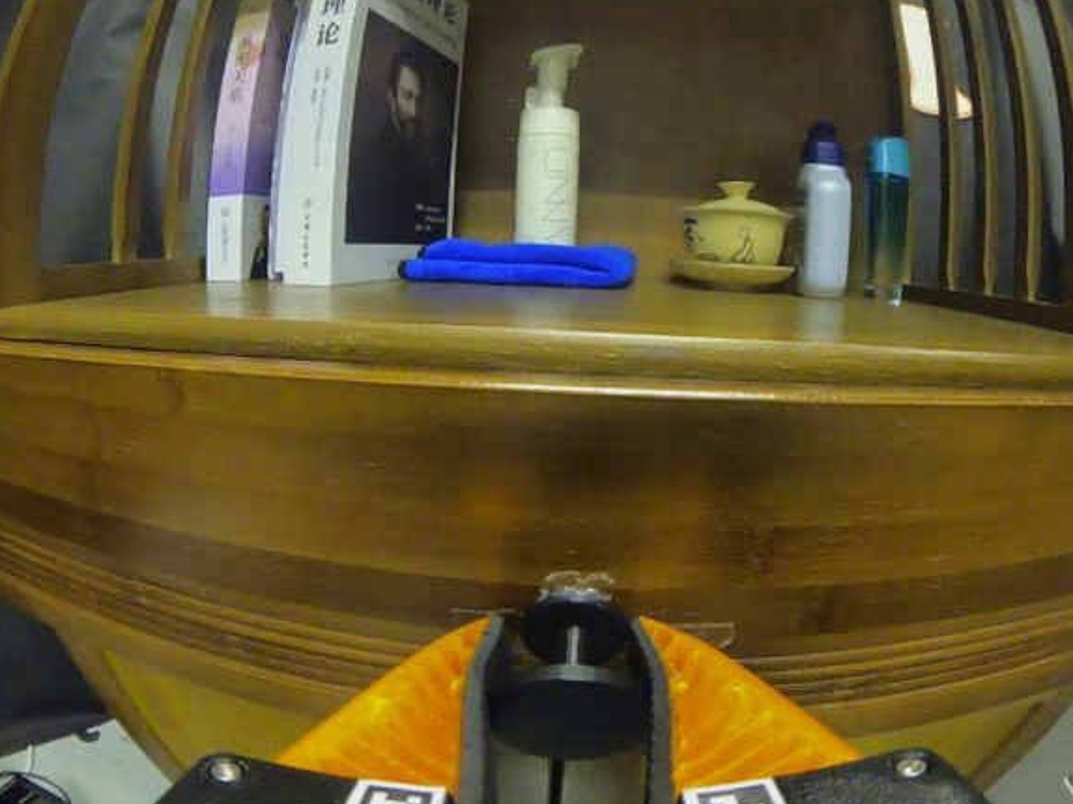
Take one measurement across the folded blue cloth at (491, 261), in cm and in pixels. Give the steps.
Actual span ≈ 13.8 cm
Edge pixels: (414, 258), (636, 269)
Span in the image = √((636 - 414)² + (269 - 258)²) = 222 px
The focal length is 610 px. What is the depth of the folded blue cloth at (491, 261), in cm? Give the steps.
Distance from the camera = focal length · actual span / span in the image = 610 · 13.8 / 222 = 37.9 cm
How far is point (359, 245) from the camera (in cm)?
33.7
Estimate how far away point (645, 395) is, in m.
0.152
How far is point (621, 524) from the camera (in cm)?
15.7
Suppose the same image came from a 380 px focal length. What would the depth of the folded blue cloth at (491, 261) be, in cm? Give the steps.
Distance from the camera = focal length · actual span / span in the image = 380 · 13.8 / 222 = 23.6 cm
